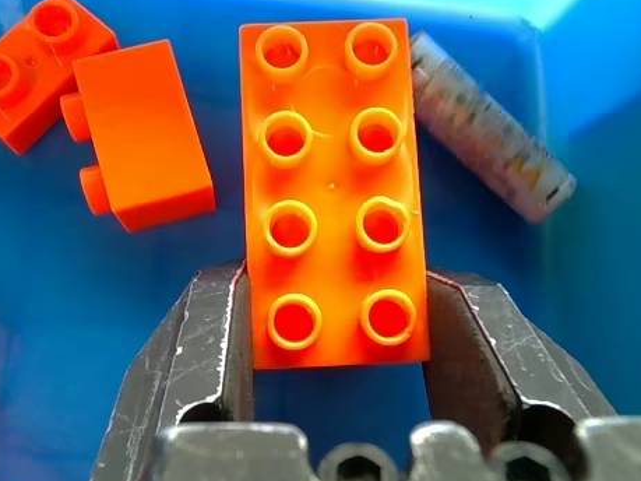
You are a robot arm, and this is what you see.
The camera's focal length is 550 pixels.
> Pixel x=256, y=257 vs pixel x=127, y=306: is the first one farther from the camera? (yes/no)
No
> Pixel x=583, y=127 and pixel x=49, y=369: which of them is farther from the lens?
Pixel x=583, y=127 is further away.
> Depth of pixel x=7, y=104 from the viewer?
5 inches or so.
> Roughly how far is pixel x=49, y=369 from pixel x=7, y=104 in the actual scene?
I get 2 inches.
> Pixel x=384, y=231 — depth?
Maybe 4 inches.
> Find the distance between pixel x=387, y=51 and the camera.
About 4 inches from the camera.
